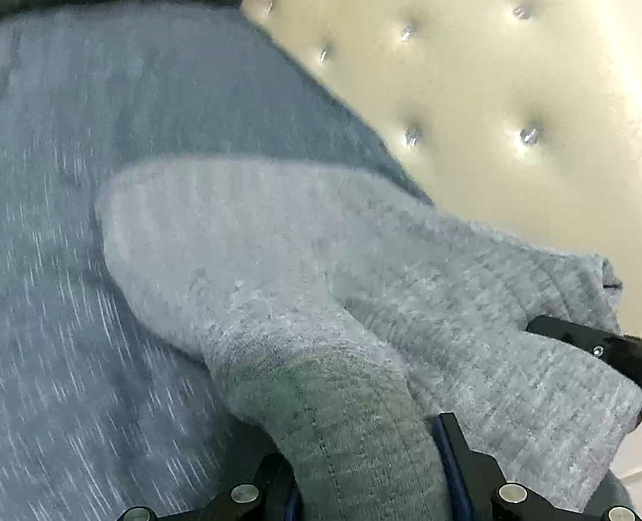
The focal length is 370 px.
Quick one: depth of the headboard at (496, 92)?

approx. 30.0cm

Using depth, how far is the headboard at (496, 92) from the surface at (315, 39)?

approx. 27.4cm

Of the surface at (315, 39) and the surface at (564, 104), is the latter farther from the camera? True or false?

false

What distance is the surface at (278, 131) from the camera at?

approx. 36.6cm

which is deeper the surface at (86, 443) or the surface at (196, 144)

the surface at (196, 144)

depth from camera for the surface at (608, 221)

approx. 24.4cm

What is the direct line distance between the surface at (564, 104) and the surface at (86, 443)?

approx. 41.1cm

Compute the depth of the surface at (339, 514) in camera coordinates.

approx. 7.1cm

